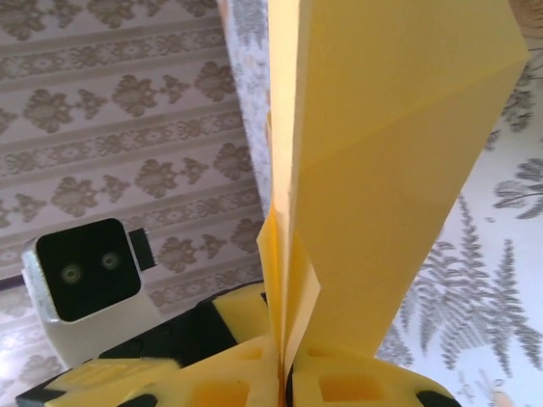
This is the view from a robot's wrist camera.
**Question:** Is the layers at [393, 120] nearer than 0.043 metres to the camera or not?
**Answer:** no

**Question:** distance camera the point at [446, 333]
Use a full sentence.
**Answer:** From the viewpoint of this photo, the point at [446, 333] is 0.189 metres away.

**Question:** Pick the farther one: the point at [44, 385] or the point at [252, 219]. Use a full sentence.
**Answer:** Checking the point at [44, 385] against the point at [252, 219], the farther from the camera turns out to be the point at [252, 219].

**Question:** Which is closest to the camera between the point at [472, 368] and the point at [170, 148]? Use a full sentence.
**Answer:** Out of the point at [472, 368] and the point at [170, 148], closest to the camera is the point at [472, 368].

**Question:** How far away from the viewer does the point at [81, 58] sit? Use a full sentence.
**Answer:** In camera coordinates, the point at [81, 58] has a depth of 0.601 metres.

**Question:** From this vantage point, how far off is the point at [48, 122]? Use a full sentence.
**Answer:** The depth at the point at [48, 122] is 0.603 metres.

